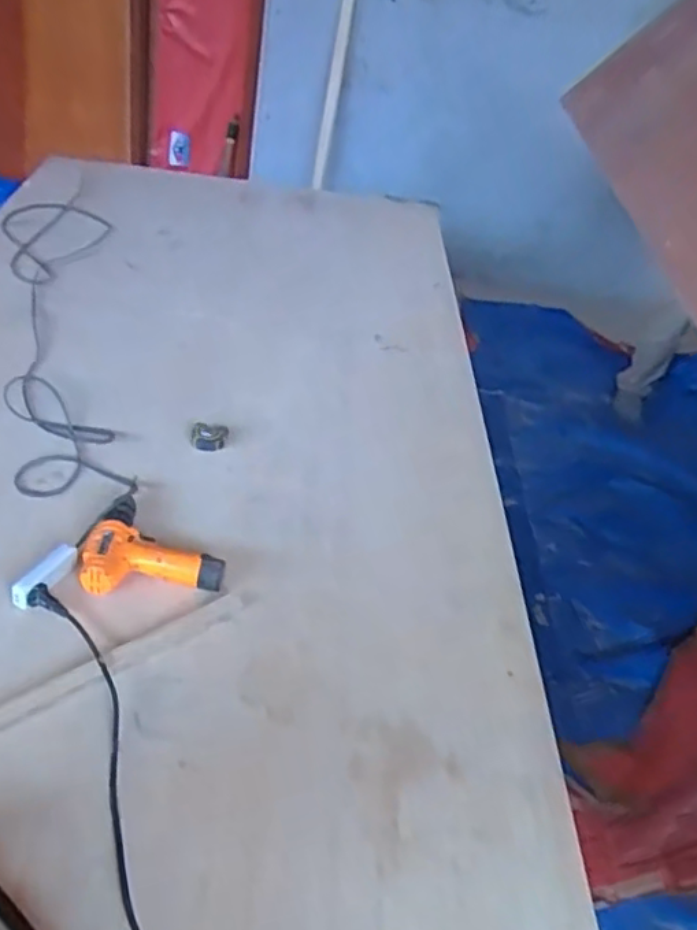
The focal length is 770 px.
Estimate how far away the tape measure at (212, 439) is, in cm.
138.3
